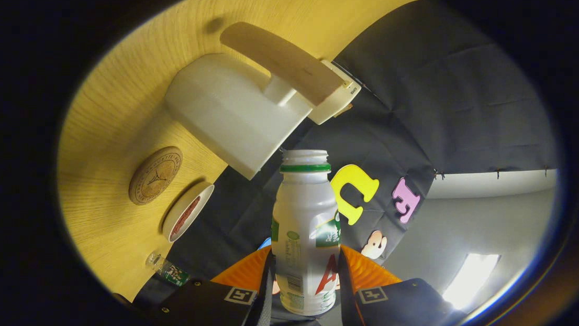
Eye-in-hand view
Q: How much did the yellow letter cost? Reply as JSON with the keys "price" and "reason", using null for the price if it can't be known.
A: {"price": null, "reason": "The photo does not show what the yellow letter cost."}
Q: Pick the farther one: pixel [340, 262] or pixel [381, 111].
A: pixel [381, 111]
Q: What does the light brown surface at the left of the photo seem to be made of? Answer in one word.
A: Wood
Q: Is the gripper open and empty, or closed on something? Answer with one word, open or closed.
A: Closed
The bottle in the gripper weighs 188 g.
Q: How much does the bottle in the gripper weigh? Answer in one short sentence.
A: The bottle weighs 188 g.
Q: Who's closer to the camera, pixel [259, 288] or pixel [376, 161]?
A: pixel [259, 288]
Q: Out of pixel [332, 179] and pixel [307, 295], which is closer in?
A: pixel [307, 295]
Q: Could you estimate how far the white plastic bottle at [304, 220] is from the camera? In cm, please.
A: ~9.8 cm
